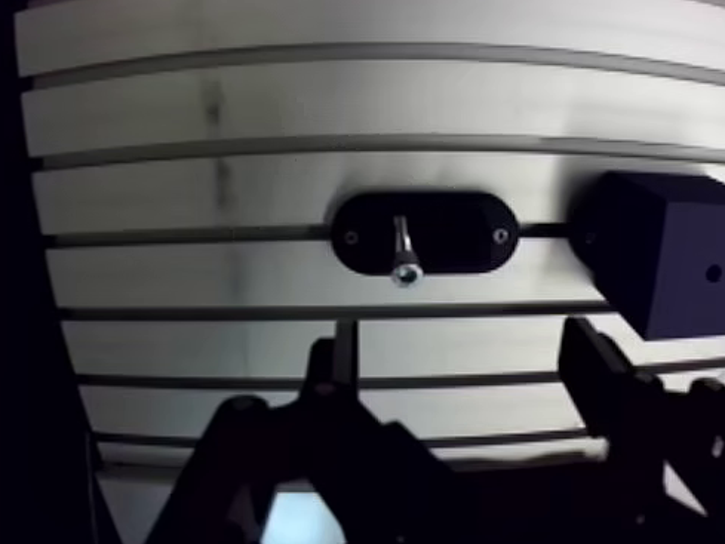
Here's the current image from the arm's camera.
Q: I need the actual distance from the point at (100, 257) to the table seen at (258, 101), not the on-screen one. In inches, please.
A: about 5.4 in
Q: Depth to the holder seen at (457, 233), please. In inches, please.
A: about 12.0 in
Q: Checking: how far is the block seen at (679, 263) from the point at (191, 372)? In inches, please.
A: about 11.5 in
Q: If I'm looking through this camera, how far away is the block seen at (679, 263)? In inches, please.
A: about 9.9 in
Q: Check whether the distance from the camera to the bolt seen at (399, 251) exceeds 4 in. Reply YES or NO.
A: YES
Q: What distance separates the bolt seen at (399, 251) from the holder seen at (457, 233)? In inches, please.
A: about 1.8 in
